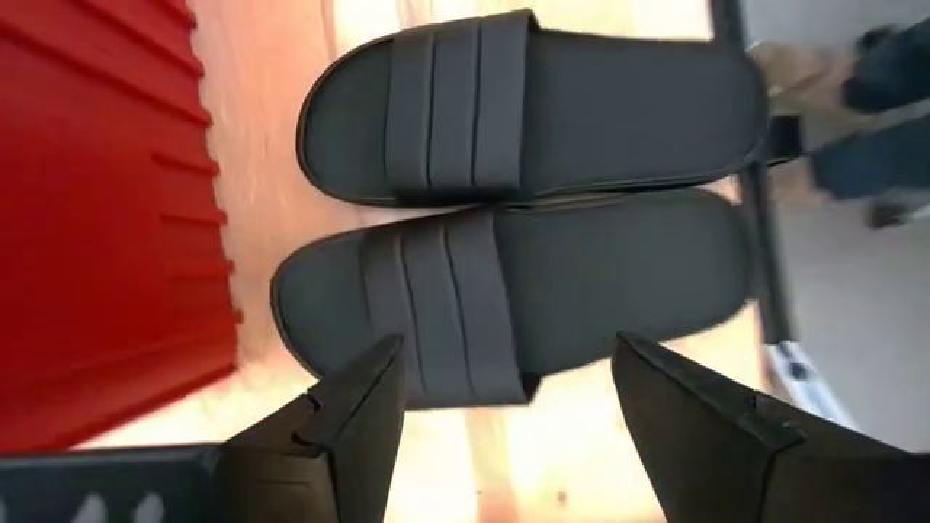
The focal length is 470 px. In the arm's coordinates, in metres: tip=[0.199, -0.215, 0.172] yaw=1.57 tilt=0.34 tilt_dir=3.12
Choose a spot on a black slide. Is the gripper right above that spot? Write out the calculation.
Black slide: pixel (486, 109)
Spot straight below the gripper: (488, 300)
Gap right in the picture ≈ 0.000 m
Gap up in the picture ≈ 0.102 m
Picture right, in the arm's axes = (cos(yaw), sin(yaw)) = (cos(1.57), sin(1.57)) = (0.001, 1.000)
Picture up, in the arm's axes = (-sin(yaw), cos(yaw)) = (-1.000, 0.001)
Move = gap right × picture right + gap up × picture up = 0.000 × (0.001, 1.000) + 0.102 × (-1.000, 0.001) = (-0.102, 0.000) m
Target = tip + move = (0.199, -0.215) + (-0.102, 0.000) = (0.097, -0.215) m
Distance to move = √((-0.102)² + 0.000²) = 0.102 m
Lined up (within 0.02 m)? 0.102 ≥ 0.02, so no
